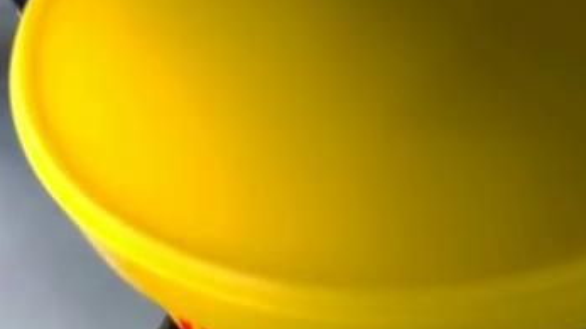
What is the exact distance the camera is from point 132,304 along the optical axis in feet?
0.887

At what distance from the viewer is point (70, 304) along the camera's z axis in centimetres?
27.5

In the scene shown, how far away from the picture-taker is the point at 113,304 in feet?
0.892

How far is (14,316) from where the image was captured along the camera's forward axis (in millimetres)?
276

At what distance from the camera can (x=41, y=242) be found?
11.80 inches

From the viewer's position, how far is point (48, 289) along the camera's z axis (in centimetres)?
28.2
